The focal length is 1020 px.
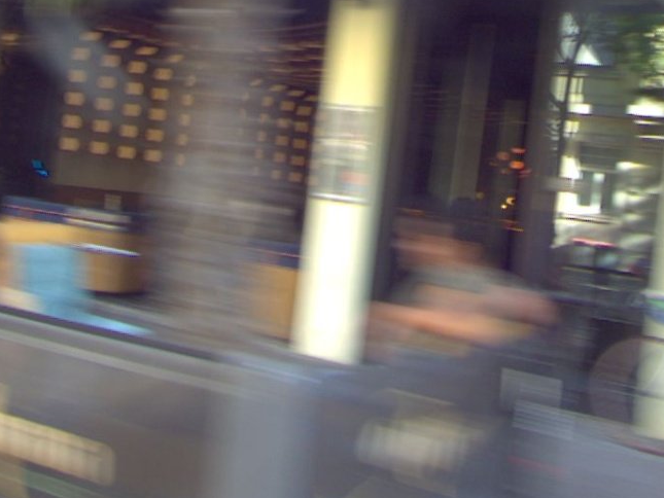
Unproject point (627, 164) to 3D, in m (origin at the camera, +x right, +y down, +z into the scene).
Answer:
(7.67, -2.16, 26.53)

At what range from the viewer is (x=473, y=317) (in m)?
3.21

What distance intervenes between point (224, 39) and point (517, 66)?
7328 mm

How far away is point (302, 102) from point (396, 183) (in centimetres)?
801

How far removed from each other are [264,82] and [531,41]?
19.7ft

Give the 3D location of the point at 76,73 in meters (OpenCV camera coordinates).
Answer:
(-2.84, -1.88, 11.17)

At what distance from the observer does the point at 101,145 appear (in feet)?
38.4

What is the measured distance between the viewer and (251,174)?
2938 mm

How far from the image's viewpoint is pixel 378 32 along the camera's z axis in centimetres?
759

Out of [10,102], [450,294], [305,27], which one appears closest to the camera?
[450,294]

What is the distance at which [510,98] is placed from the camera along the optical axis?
12019mm

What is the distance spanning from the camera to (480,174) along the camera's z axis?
12.2m

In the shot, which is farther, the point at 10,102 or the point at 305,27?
the point at 10,102

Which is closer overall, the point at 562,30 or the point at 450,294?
the point at 450,294

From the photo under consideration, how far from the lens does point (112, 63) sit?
1159 cm

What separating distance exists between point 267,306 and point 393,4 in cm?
515

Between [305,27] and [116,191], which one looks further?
[116,191]

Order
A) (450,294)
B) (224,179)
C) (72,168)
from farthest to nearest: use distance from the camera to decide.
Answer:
(72,168)
(450,294)
(224,179)

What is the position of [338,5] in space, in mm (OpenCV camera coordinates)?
(42, -1831, 7843)

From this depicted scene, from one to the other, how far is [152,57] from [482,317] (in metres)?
9.77

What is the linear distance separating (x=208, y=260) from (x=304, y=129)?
507 inches

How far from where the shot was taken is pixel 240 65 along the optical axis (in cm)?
294

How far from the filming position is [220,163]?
291cm
